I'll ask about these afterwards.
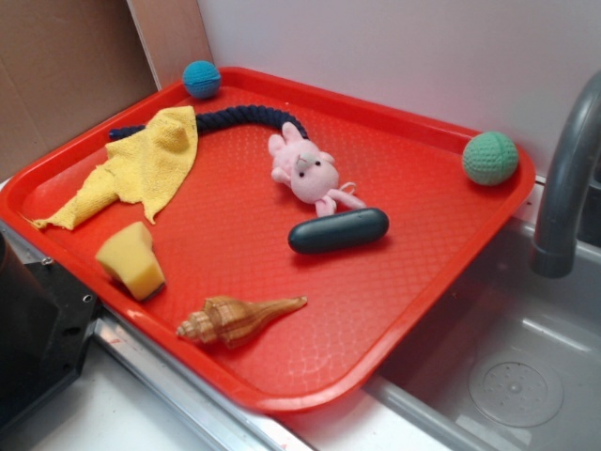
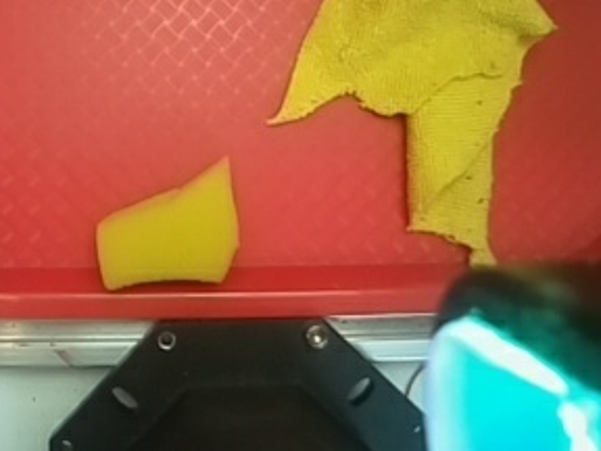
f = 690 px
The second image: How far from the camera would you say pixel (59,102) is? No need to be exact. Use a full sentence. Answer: Seen from the camera, pixel (59,102) lies at a depth of 27 cm.
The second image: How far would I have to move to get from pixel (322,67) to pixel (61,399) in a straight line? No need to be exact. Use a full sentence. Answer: The segment joining pixel (322,67) and pixel (61,399) has a length of 17 cm.
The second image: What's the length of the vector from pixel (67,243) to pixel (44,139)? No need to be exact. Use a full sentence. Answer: In the real scene, pixel (67,243) and pixel (44,139) are separated by 4 cm, point to point.
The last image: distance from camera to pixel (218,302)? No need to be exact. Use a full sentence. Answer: Pixel (218,302) has a depth from the camera of 27 cm.
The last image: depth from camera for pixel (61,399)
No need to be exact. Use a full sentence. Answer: The picture puts pixel (61,399) at a depth of 28 cm.
